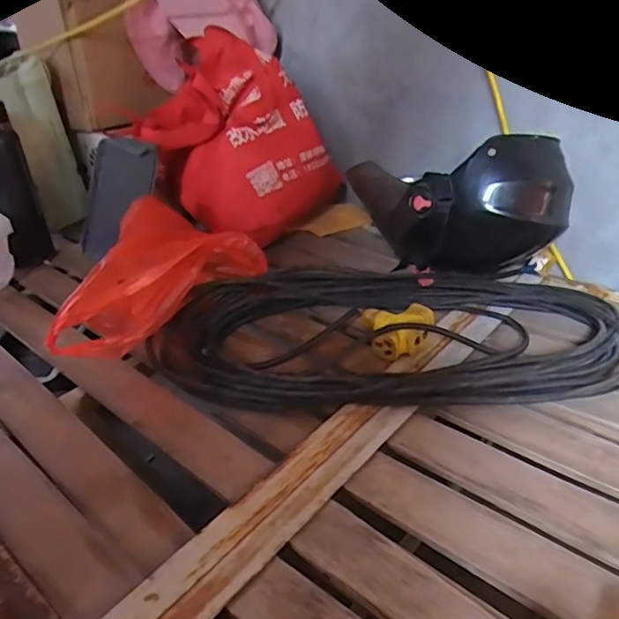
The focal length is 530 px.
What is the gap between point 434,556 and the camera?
0.824 m

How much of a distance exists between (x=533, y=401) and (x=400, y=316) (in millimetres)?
195

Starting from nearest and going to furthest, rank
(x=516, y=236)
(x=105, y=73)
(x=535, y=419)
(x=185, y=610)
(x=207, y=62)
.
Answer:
(x=185, y=610) → (x=535, y=419) → (x=516, y=236) → (x=207, y=62) → (x=105, y=73)

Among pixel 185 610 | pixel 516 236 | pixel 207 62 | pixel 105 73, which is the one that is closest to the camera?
pixel 185 610

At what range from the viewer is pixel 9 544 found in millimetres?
465

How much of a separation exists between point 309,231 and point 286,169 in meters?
0.133

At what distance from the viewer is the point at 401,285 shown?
78.1cm

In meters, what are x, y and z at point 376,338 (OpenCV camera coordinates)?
(0.081, 0.035, 0.653)

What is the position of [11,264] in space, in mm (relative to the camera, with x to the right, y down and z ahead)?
(-474, -71, 849)

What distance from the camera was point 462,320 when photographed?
72.6cm

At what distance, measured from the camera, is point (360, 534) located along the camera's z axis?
1.495 ft

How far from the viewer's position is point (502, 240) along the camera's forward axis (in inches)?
29.76

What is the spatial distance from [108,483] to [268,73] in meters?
0.679

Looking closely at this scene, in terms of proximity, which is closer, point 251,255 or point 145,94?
point 251,255

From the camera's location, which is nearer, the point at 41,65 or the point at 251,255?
the point at 251,255

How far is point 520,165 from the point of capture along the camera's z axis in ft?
2.314

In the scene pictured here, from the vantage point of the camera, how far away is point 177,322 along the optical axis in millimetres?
678

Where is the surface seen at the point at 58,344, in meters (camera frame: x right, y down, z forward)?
(-0.267, 0.037, 0.570)

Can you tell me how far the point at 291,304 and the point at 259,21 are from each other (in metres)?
0.637

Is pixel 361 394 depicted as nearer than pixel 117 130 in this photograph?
Yes

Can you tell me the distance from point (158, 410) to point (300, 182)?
1.566 feet

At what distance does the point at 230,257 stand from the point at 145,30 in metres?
0.525

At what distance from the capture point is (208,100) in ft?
2.952
